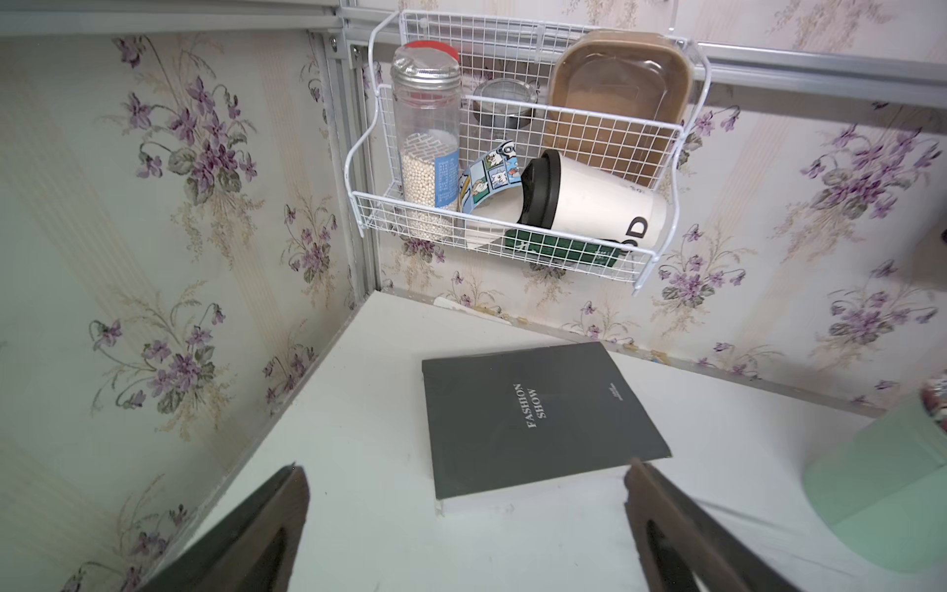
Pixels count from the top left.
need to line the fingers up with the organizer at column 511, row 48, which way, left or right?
Right.

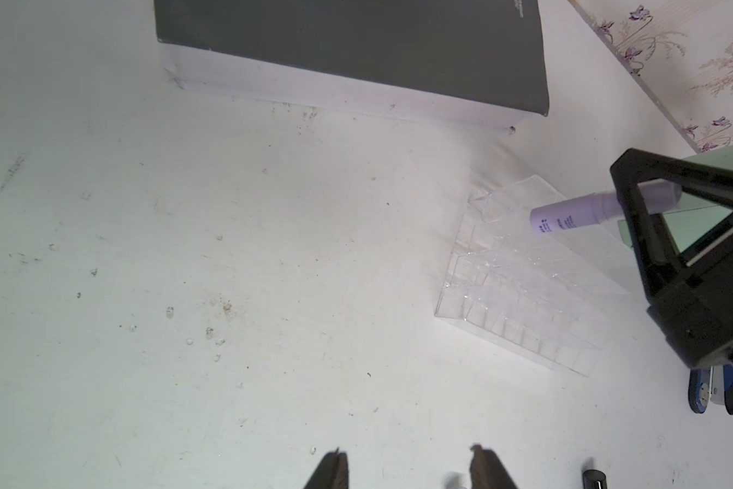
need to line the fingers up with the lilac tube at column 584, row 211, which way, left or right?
Right.

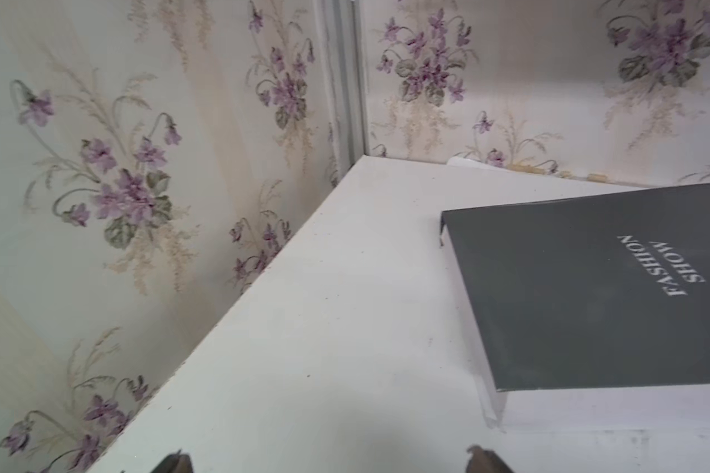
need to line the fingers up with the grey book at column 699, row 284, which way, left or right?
Right.

